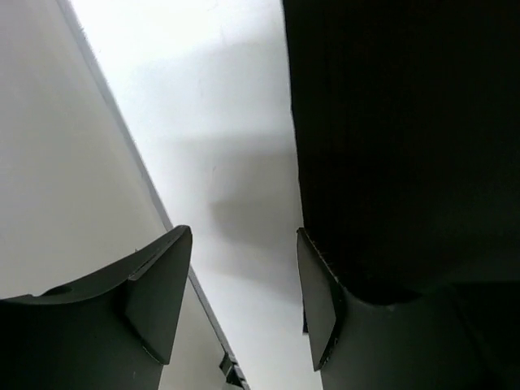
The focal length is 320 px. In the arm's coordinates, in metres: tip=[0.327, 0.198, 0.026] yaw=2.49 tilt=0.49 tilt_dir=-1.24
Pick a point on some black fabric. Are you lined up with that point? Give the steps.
Black fabric: pixel (405, 87)
Where the gripper would land: (257, 214)
Error right in the picture ≈ 0.053 m
Error up in the picture ≈ 0.071 m
Picture right, in the arm's axes = (cos(yaw), sin(yaw)) = (cos(2.49), sin(2.49)) = (-0.795, 0.606)
Picture up, in the arm's axes = (-sin(yaw), cos(yaw)) = (-0.606, -0.795)
Move = error right × picture right + error up × picture up = 0.053 × (-0.795, 0.606) + 0.071 × (-0.606, -0.795) = (-0.085, -0.024) m
Target = tip + move = (0.327, 0.198) + (-0.085, -0.024) = (0.242, 0.174) m
Length of the move = √((-0.085)² + (-0.024)²) = 0.088 m
Lined up (within 0.02 m)? 0.088 ≥ 0.02, so no
